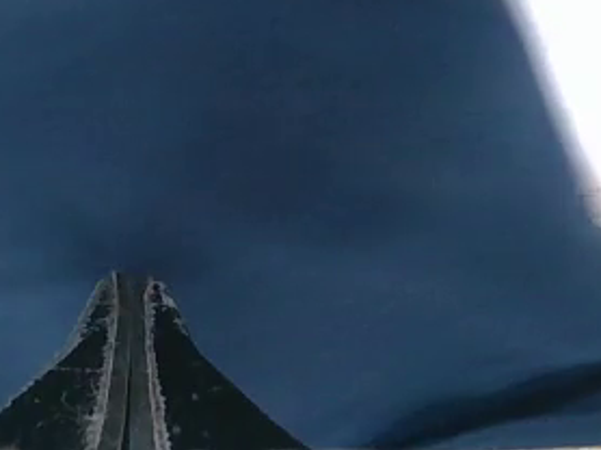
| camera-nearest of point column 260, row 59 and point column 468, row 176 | point column 260, row 59 |
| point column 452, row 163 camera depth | 16.4 cm |
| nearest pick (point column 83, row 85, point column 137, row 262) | point column 83, row 85 |
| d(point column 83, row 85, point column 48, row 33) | 1.1 cm |
